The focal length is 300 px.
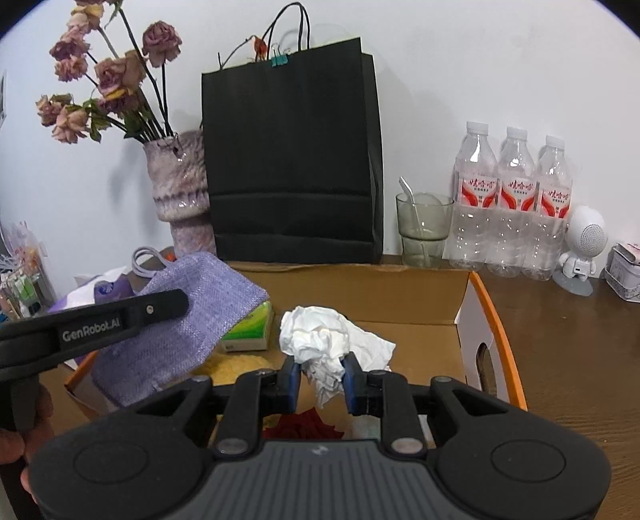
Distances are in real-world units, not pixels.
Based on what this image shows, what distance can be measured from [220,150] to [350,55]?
22.6 centimetres

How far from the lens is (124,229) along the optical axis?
69.3 centimetres

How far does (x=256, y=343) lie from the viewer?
299mm

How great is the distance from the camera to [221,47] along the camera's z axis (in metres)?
0.382

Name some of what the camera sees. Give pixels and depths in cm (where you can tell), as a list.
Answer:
- crumpled white tissue (320, 340): 13.0 cm
- glass (424, 224)
- small white speaker (580, 248)
- black paper bag (292, 160): 36.1 cm
- box (468, 332): 26.1 cm

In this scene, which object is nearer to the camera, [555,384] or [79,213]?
[555,384]

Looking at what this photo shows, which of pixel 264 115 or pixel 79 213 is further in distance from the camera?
pixel 79 213

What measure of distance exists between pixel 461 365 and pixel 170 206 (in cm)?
48.0

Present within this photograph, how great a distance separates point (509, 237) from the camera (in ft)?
1.223

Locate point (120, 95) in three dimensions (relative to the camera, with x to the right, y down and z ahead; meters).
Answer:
(-0.280, -0.269, 0.276)

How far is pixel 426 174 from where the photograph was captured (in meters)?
0.417

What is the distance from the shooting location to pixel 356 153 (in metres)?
0.323

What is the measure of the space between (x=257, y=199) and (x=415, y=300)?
0.839ft

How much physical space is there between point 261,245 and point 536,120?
0.472 metres

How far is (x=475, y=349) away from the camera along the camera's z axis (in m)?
0.237

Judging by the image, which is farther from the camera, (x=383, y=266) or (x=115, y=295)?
(x=115, y=295)

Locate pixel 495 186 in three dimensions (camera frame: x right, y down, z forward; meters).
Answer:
(0.241, -0.142, 0.342)

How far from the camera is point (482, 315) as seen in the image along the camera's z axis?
0.760ft
